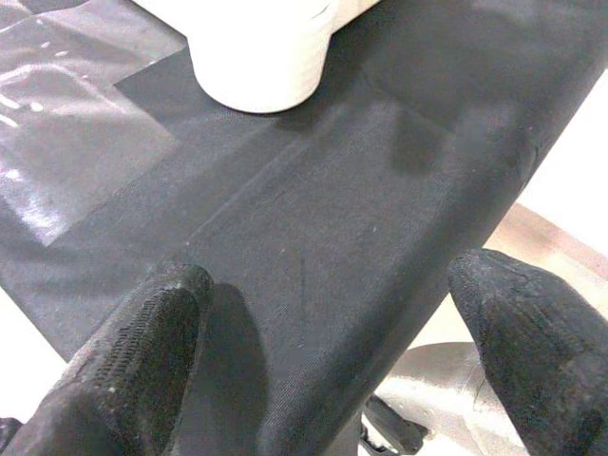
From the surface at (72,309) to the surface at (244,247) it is 5.6cm.
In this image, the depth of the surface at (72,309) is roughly 11.6cm.
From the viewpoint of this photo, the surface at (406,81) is 19.3cm away.
